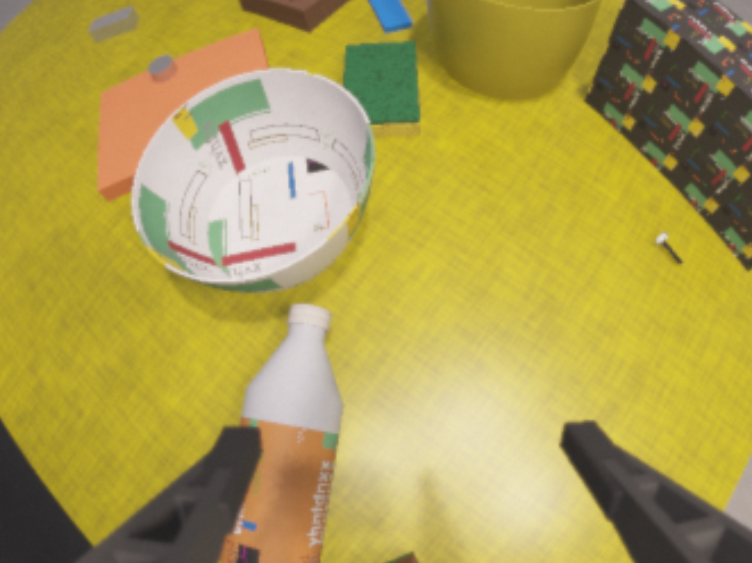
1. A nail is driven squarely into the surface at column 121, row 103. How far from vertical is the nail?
About 0 degrees
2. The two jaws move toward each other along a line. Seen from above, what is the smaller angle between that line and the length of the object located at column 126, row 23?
About 4 degrees
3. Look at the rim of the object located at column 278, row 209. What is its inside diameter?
About 0.181m
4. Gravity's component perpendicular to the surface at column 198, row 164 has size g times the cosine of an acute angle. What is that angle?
About 71 degrees
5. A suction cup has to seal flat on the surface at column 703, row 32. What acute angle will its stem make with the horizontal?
About 90 degrees
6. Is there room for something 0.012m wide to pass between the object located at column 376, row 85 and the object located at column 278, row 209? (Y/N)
Y
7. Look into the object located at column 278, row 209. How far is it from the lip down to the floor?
About 0.088m
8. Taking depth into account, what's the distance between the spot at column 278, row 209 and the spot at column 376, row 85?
About 0.148m
